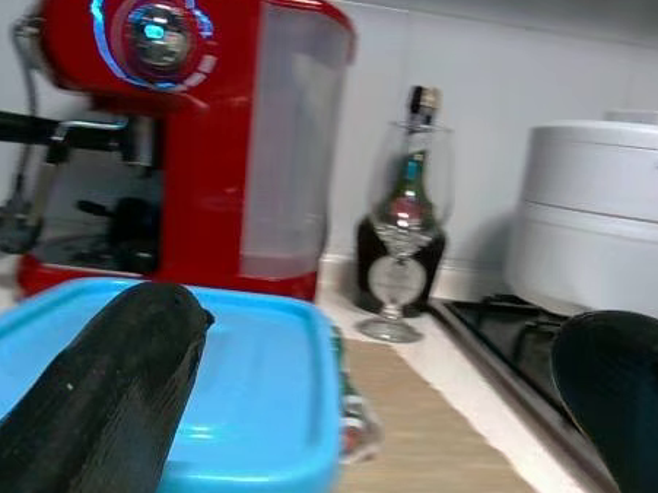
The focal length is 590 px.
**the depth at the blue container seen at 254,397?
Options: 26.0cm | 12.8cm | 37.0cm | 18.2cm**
18.2cm

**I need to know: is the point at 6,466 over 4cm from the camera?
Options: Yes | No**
Yes

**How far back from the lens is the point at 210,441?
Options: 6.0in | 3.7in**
6.0in

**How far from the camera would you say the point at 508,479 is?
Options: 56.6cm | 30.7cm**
30.7cm

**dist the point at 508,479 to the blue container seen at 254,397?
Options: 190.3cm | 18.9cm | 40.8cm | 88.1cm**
18.9cm

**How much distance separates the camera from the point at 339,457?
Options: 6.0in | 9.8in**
6.0in

